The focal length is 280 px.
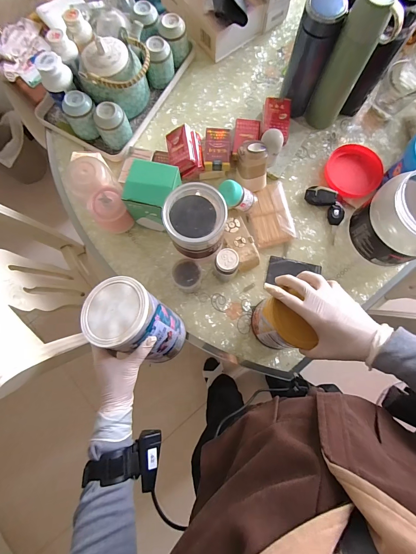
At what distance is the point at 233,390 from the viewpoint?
112.4 cm

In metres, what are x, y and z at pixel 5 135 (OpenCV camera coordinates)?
(-0.891, -0.621, 1.235)

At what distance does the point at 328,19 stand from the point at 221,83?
270mm

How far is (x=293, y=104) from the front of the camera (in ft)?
2.00

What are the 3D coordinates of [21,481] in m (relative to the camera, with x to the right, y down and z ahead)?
(-0.816, 0.897, 1.231)

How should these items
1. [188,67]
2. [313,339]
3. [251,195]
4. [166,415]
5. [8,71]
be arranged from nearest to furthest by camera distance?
1. [313,339]
2. [251,195]
3. [188,67]
4. [8,71]
5. [166,415]

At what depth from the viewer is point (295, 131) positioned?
0.62 meters

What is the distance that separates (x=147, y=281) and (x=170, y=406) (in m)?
0.81

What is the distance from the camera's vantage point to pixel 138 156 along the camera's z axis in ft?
2.02

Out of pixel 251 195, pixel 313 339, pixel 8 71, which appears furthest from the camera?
pixel 8 71

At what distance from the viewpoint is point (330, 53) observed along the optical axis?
49.9 cm

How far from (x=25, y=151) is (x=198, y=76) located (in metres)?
1.02

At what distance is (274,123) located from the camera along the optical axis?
22.50 inches

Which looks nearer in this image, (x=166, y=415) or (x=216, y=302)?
(x=216, y=302)

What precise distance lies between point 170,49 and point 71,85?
220mm

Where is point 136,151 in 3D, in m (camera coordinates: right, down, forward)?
(-0.161, -0.281, 0.629)

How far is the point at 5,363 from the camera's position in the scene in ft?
1.22

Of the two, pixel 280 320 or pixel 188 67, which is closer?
pixel 280 320

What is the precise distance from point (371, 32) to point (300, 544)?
0.63m

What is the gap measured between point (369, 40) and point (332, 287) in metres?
0.40

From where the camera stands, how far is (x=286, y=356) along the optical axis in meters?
0.55

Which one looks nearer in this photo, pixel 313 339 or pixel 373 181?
pixel 313 339

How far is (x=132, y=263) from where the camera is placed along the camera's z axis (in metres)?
0.58
